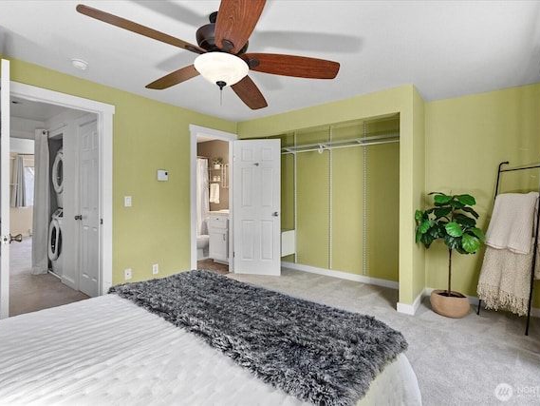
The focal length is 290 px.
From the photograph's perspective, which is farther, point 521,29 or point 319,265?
point 319,265

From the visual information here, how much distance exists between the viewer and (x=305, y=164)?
4769mm

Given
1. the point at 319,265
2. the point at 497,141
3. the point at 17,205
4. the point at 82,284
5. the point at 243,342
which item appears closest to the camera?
the point at 243,342

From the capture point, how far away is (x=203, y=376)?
105cm

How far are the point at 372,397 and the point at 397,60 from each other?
2517mm

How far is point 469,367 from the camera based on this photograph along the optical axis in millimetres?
2078

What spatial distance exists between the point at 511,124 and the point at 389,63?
65.5 inches

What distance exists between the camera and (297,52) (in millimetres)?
2381

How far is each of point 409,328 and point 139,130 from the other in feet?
11.7

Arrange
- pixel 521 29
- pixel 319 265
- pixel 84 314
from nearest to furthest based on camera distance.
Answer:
pixel 84 314 < pixel 521 29 < pixel 319 265

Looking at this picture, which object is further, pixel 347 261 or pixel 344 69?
pixel 347 261

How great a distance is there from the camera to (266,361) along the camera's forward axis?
42.8 inches

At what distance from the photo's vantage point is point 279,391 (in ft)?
3.18

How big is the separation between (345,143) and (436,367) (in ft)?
9.96

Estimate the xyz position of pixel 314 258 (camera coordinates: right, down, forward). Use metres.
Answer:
(0.72, 0.89, 4.69)

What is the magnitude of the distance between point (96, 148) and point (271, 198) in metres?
2.37

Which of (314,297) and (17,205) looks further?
(17,205)

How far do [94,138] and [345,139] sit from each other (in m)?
3.30

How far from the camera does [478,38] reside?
6.95ft

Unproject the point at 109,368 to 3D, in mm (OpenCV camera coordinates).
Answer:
(-582, 601, 1085)

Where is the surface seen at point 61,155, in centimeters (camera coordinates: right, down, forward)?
(-312, -71, 450)

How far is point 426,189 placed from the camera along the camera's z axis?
358 centimetres

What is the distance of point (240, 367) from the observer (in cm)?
111
